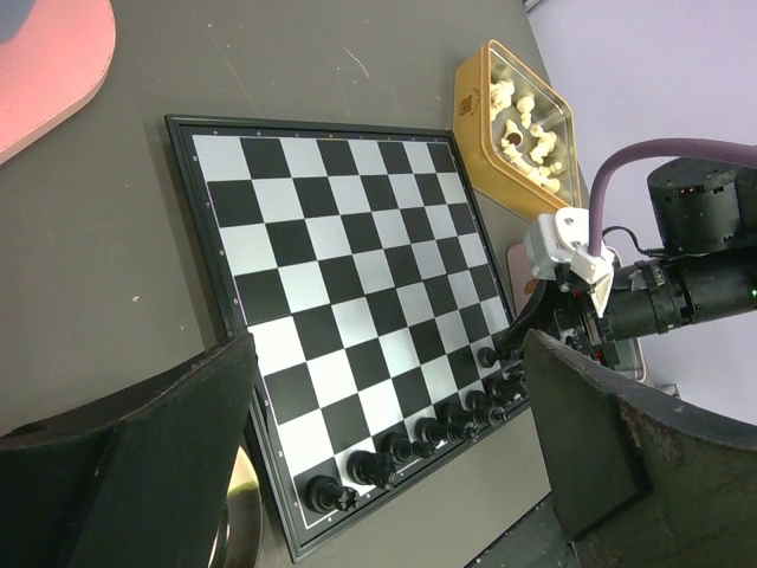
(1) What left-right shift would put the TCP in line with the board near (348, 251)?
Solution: 33 millimeters to the left
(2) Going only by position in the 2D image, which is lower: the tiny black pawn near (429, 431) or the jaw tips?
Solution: the tiny black pawn near (429, 431)
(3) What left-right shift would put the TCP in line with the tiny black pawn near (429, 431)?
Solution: 35 millimeters to the right
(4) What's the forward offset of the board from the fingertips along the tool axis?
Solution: around 190 millimeters
